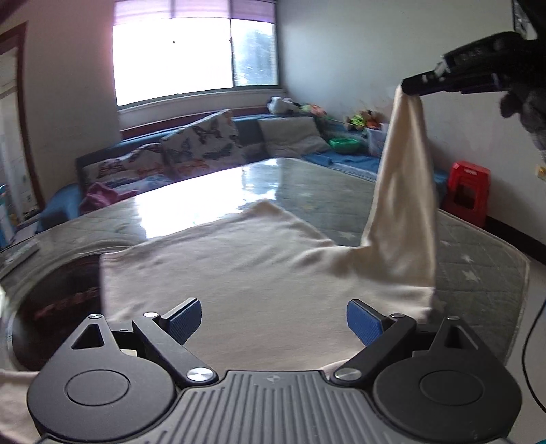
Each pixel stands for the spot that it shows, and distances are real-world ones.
The distance separating the spot at pixel (x=315, y=352) and the spot at pixel (x=223, y=197) is roughly 37.7 centimetres.
The distance separating the spot at pixel (x=268, y=281) and the spot at pixel (x=333, y=132) is roughly 244.1 centimetres.
The distance separating the spot at pixel (x=78, y=318) and the spot at pixel (x=257, y=63) is roughly 337.0 centimetres.
